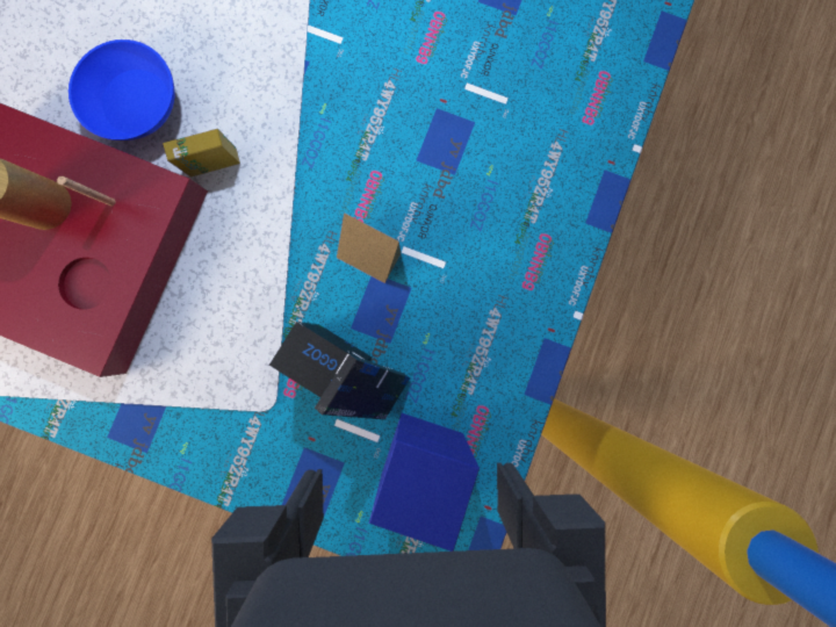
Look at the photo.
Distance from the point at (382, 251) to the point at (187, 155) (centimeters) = 19.7
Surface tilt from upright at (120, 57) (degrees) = 39
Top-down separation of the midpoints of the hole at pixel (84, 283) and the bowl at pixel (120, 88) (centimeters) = 18.7
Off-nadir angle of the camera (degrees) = 3
